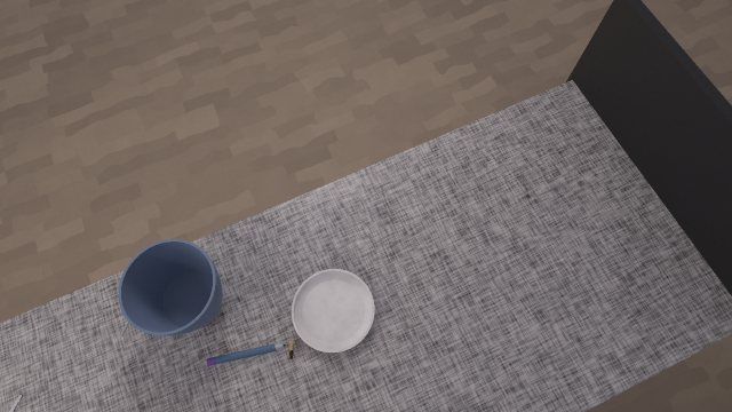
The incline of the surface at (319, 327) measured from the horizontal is 0 deg.
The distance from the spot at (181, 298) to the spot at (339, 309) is 0.28 meters.
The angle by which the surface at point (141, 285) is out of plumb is 11 deg.
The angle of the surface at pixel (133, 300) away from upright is 8 deg.
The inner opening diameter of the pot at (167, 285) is 0.14 meters.
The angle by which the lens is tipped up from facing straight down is 22 deg.
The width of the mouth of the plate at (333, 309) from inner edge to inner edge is 0.14 meters.
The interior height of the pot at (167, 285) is 0.11 meters.
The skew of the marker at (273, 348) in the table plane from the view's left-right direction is 12 deg.
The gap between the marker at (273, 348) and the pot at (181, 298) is 0.05 meters.
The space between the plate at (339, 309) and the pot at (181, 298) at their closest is 0.12 meters.
